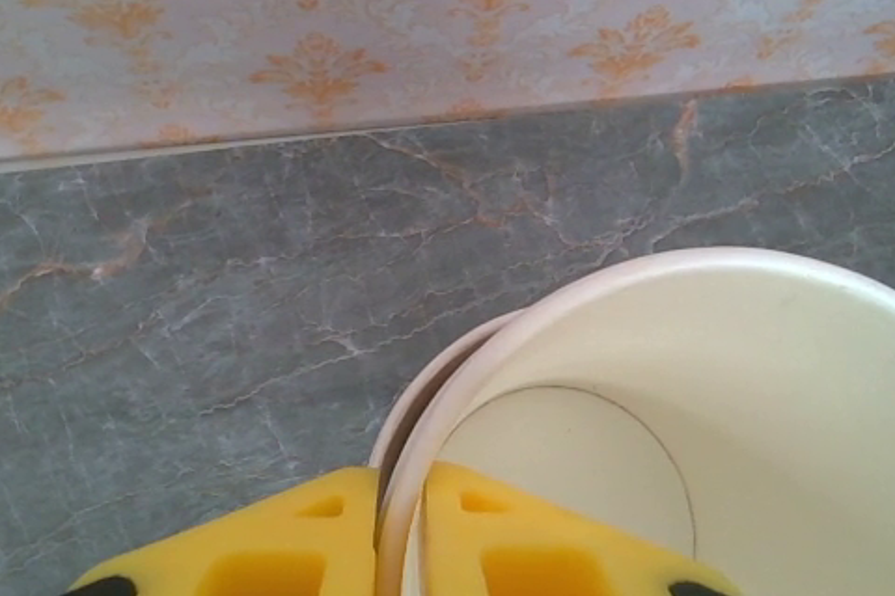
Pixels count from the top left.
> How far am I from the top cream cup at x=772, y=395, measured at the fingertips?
I estimate 6.2 cm.
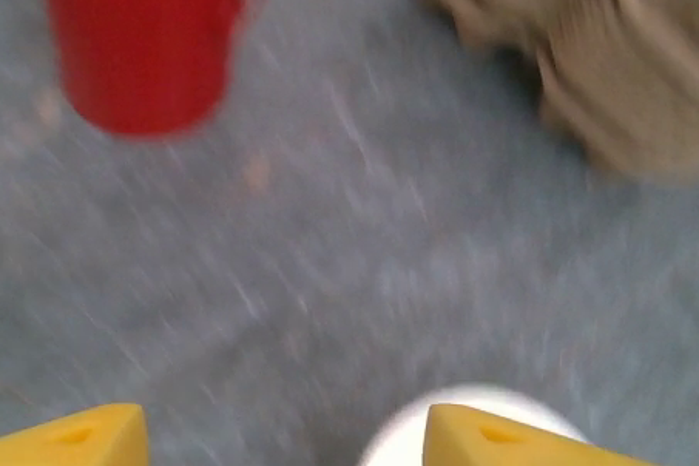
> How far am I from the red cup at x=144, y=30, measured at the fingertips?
I estimate 19.3 cm.
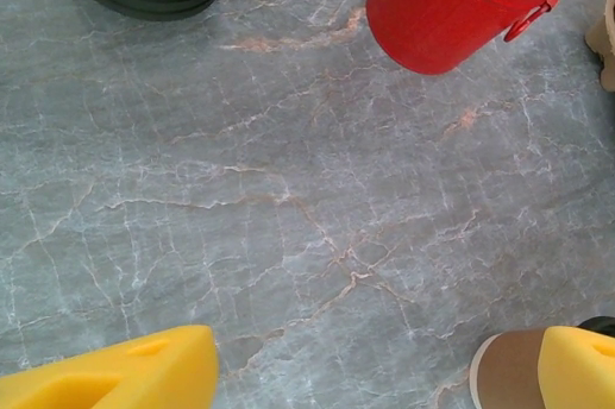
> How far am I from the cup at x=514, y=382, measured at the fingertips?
I estimate 20.5 cm.
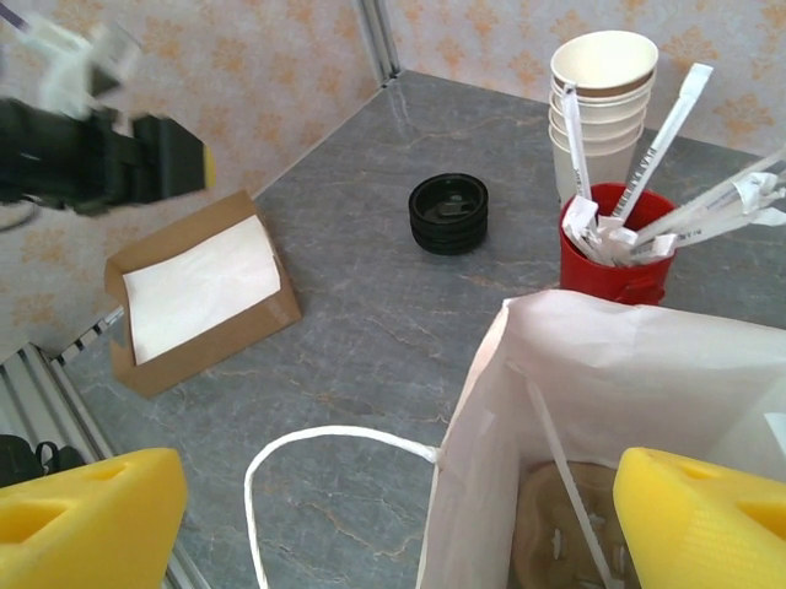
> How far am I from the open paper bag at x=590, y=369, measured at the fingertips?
I estimate 15.4 cm.
